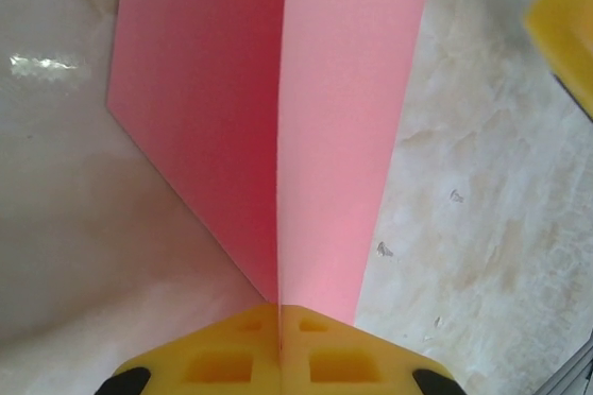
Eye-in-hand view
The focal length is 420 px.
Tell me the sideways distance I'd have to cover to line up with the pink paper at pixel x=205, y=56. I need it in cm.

Left by 1.5 centimeters

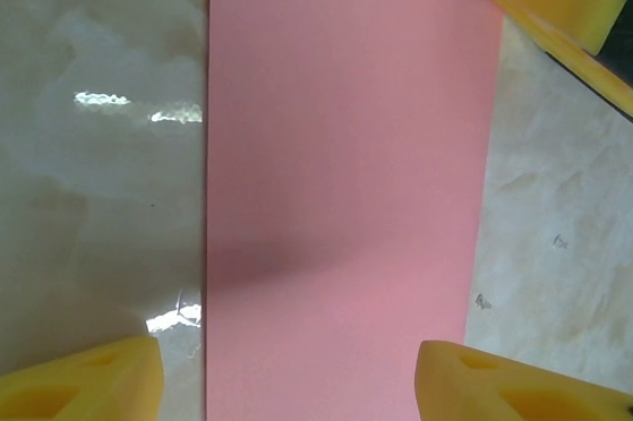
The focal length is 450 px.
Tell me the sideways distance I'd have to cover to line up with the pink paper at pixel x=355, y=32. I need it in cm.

Right by 1.5 centimeters

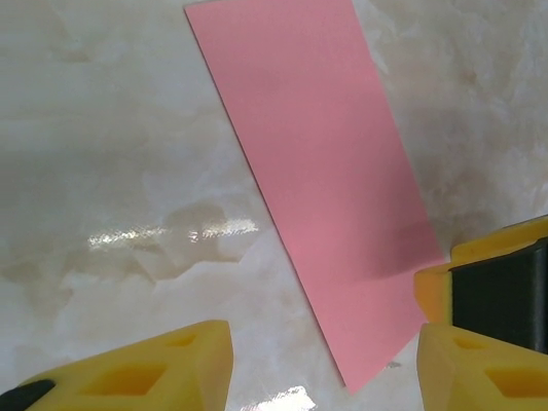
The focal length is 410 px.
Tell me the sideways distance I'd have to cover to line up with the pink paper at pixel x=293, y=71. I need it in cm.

Left by 1.6 centimeters

